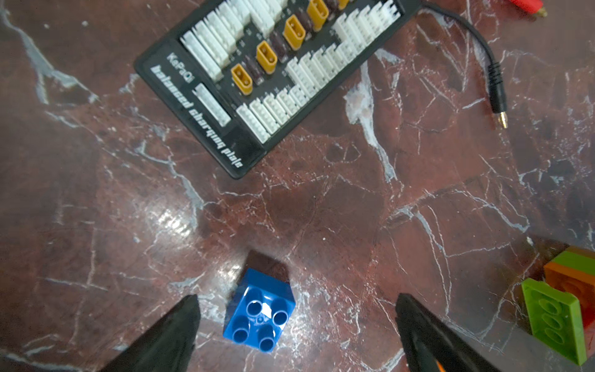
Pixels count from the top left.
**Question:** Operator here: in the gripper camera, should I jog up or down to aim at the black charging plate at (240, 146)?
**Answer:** Up.

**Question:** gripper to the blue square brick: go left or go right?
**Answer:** Left.

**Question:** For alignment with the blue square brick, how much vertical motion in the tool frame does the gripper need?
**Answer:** Down by 18 millimetres.

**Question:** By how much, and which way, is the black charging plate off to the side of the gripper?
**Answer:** Left by 28 millimetres.

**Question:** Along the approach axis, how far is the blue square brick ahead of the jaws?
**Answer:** 11 millimetres.

